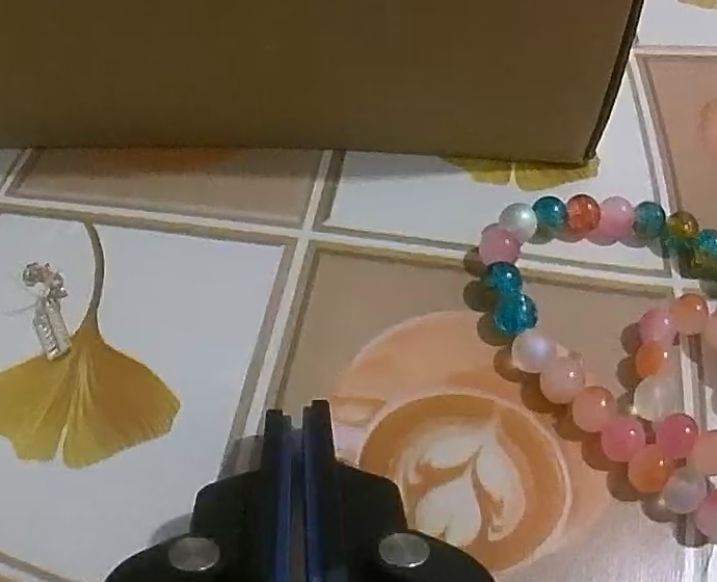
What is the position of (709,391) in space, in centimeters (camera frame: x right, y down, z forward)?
(8.4, 2.4, 13.5)

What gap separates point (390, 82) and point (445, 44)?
0.019m

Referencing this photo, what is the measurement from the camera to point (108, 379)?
5.55 inches

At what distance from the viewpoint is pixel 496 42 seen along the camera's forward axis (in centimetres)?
14.3

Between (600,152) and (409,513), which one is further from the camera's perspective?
(600,152)

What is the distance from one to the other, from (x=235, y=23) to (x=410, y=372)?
0.303ft

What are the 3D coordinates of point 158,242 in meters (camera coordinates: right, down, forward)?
(-0.053, -0.013, 0.164)

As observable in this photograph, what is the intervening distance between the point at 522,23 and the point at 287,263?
8.2cm

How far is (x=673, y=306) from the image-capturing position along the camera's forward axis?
0.142 m

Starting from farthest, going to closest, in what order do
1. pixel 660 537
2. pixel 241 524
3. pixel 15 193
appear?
pixel 15 193, pixel 660 537, pixel 241 524

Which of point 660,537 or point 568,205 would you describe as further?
point 568,205

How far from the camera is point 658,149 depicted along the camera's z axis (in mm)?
179

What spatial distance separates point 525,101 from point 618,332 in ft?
0.207

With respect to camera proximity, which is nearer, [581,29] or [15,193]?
[581,29]

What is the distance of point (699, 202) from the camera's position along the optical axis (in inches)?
6.49

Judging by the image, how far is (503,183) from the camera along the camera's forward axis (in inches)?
6.83

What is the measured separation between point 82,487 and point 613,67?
0.527ft

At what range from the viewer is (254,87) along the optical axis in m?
0.161

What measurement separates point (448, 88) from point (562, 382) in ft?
0.256

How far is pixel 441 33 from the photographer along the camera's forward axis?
0.143m

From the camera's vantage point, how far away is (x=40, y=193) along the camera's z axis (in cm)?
17.5

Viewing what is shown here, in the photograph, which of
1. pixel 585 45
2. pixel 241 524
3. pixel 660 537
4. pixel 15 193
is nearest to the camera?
pixel 241 524

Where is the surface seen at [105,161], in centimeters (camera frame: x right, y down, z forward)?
(-7.7, -4.0, 18.2)
